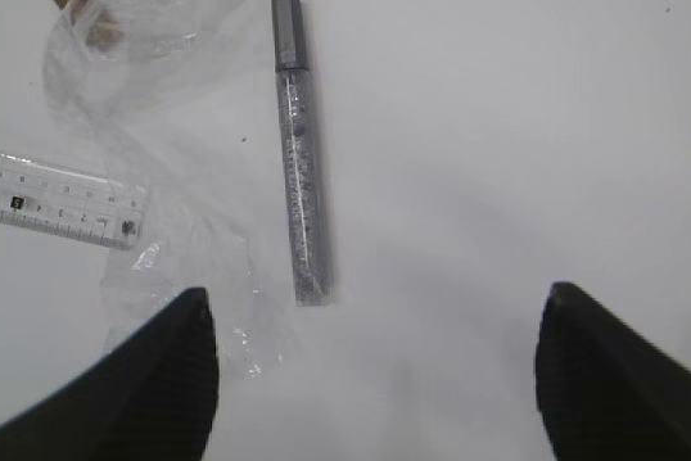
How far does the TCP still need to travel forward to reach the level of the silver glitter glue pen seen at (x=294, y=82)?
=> 15.3cm.
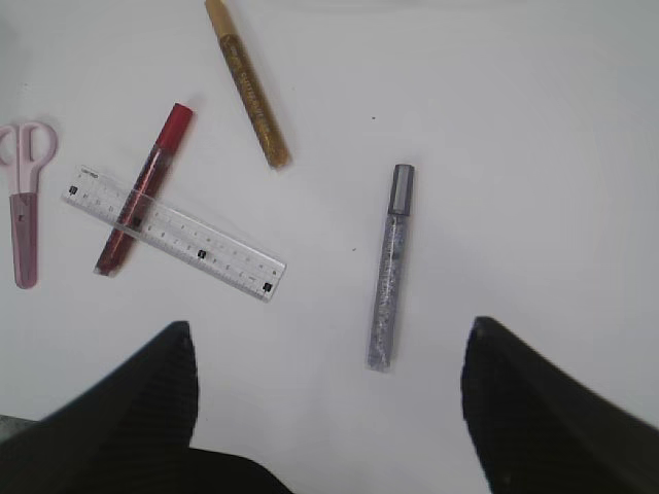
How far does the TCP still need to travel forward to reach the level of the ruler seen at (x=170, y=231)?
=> 21.6cm.
